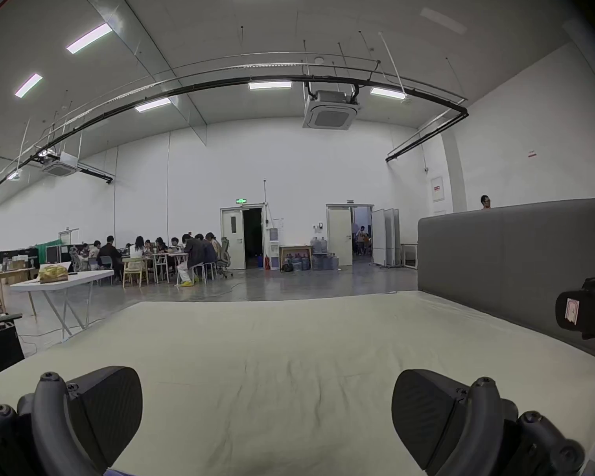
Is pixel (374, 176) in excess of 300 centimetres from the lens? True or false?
true

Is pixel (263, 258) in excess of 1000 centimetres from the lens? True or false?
false

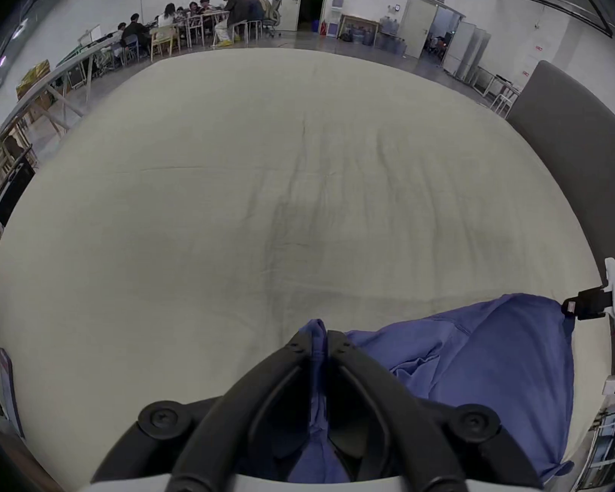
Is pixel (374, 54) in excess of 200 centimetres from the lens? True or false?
true

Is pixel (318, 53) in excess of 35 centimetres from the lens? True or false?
true

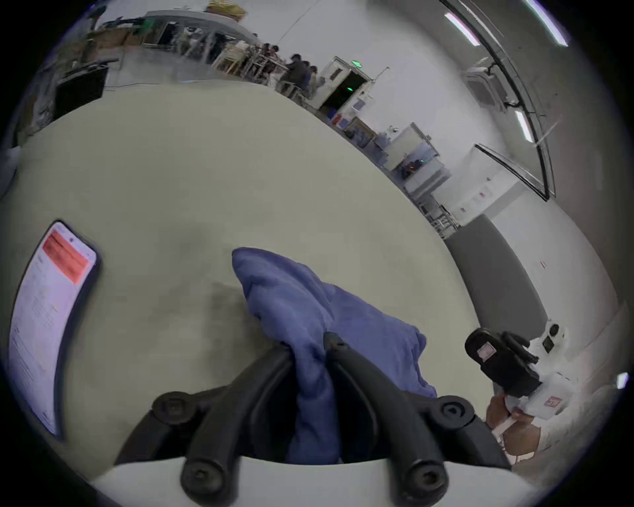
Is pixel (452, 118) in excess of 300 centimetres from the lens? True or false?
true

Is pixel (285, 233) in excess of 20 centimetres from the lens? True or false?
true

